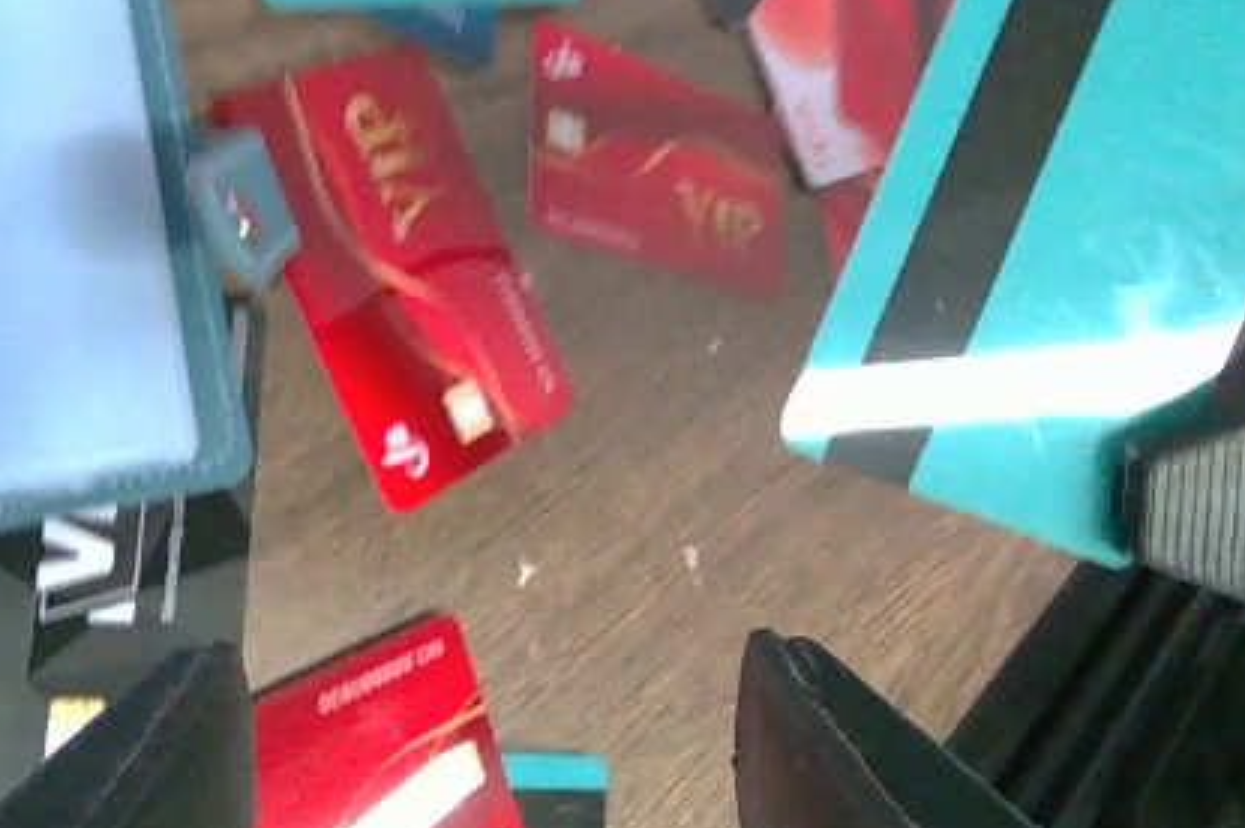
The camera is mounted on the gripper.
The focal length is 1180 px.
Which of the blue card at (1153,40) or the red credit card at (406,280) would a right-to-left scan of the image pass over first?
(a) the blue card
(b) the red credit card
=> a
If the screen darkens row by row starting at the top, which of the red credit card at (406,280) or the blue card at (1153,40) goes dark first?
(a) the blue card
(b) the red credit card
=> a
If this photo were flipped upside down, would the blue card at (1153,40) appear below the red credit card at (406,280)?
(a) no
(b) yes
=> b
